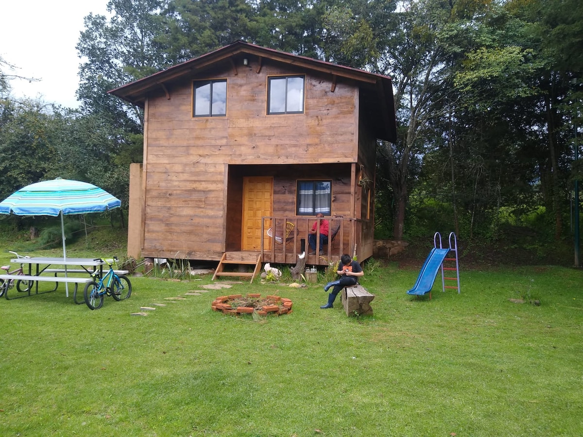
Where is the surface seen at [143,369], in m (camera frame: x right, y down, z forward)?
(-1.67, 1.70, 4.51)

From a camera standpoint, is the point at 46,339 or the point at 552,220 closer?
the point at 46,339

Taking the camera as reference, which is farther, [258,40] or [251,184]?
[258,40]

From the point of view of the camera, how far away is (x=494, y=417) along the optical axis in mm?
3506

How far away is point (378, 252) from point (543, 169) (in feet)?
24.9

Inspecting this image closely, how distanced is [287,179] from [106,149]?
13.1 m

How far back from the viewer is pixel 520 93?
547 inches

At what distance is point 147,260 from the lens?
12.4 meters

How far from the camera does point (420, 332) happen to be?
6191 mm

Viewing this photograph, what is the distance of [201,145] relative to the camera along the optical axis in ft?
39.6

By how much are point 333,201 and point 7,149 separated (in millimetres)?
19919

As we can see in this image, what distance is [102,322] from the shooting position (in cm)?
647

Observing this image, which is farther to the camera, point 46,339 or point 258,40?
point 258,40

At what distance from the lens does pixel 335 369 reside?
4.55 metres

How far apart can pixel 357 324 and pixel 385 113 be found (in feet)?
28.4

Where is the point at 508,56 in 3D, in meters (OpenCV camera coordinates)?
(7.31, -5.46, 13.44)

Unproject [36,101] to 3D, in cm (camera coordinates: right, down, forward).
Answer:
(-1429, -654, 2238)

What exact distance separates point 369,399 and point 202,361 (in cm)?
204

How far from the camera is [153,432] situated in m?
3.25

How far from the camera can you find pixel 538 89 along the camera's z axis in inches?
563

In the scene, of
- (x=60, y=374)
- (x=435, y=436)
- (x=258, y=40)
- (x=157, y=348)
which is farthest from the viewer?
(x=258, y=40)

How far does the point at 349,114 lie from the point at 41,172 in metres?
19.6

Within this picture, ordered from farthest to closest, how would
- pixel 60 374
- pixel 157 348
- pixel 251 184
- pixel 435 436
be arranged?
pixel 251 184 → pixel 157 348 → pixel 60 374 → pixel 435 436
